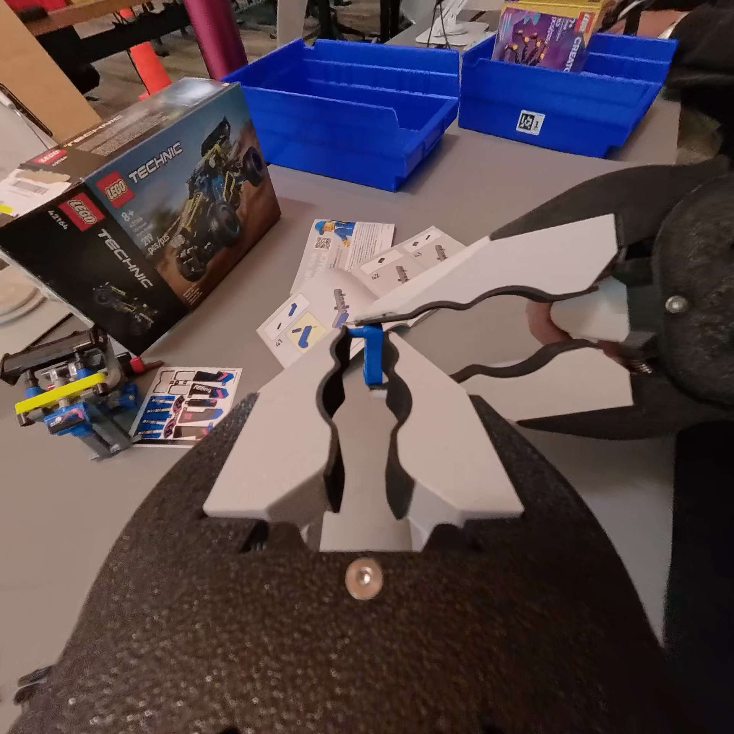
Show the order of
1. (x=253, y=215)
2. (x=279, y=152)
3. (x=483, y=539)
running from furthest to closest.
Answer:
1. (x=279, y=152)
2. (x=253, y=215)
3. (x=483, y=539)

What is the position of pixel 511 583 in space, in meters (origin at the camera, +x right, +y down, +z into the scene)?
(0.023, 0.035, 0.049)

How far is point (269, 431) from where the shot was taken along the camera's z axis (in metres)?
0.08

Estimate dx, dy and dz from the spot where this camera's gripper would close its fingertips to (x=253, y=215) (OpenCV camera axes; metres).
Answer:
(-0.138, -0.170, 0.222)

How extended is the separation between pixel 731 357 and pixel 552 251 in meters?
0.07

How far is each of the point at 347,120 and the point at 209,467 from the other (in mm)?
454

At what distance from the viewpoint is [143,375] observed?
0.30 metres

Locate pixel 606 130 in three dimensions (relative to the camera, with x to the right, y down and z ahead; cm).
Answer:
(37.2, -36.6, 47.8)

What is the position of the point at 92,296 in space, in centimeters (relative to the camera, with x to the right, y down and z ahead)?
(-22.4, -5.7, 25.2)

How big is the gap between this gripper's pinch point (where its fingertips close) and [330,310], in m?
0.16

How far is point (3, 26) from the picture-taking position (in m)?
0.25

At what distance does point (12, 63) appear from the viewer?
0.26 metres

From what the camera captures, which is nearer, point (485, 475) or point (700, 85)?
point (485, 475)

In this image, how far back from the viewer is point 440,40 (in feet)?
2.83

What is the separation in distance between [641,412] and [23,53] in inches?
19.78

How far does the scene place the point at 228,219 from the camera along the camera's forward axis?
343 millimetres

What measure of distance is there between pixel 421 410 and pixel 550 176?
20.34 inches

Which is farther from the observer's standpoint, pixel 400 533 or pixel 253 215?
pixel 253 215

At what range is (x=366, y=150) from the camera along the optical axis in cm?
40.9

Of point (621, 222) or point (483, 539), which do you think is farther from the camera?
point (621, 222)

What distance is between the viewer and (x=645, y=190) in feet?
0.34

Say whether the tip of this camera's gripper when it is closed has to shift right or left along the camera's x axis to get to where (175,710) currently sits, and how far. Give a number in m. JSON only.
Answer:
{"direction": "left", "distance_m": 0.024}

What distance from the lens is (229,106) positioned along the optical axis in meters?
0.30

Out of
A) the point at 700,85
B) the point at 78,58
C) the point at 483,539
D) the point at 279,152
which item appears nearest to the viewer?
the point at 483,539

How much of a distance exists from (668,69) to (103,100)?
4.00 meters

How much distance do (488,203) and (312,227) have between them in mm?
239

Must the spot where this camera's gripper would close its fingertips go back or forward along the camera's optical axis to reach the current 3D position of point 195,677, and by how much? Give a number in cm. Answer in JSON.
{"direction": "back", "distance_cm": 11.2}
